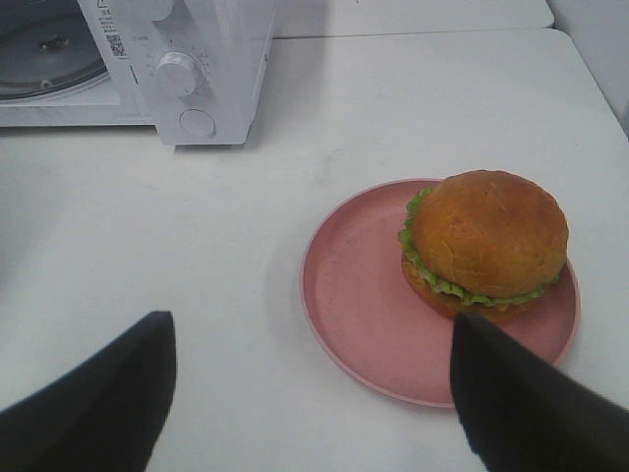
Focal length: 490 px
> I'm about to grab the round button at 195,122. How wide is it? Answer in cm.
3.7
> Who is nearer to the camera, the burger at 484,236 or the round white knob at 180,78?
burger
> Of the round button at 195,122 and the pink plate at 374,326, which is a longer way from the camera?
round button
